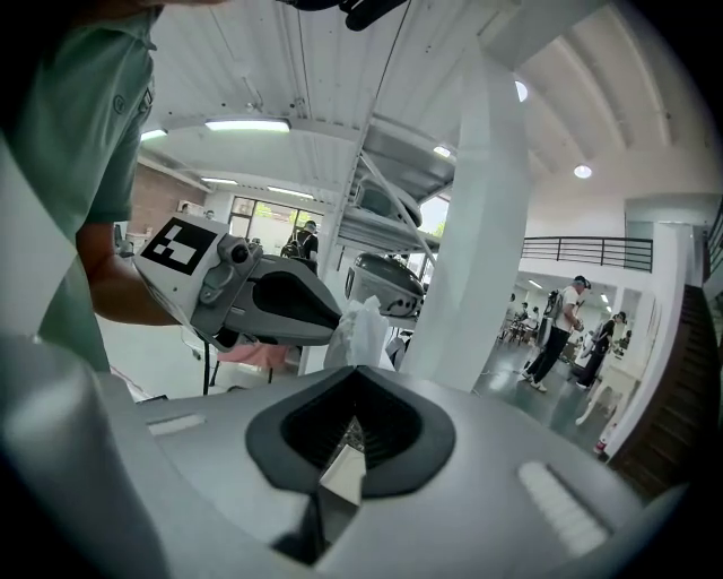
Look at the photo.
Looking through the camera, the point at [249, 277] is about 157 mm away.
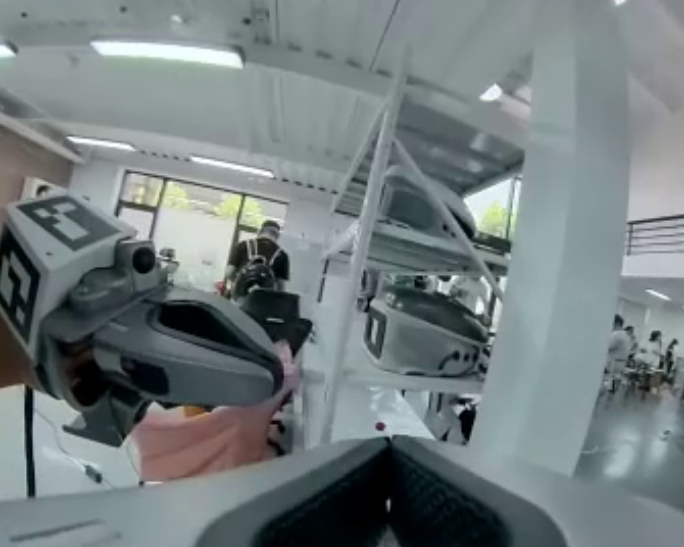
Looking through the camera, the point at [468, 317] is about 968 mm away.
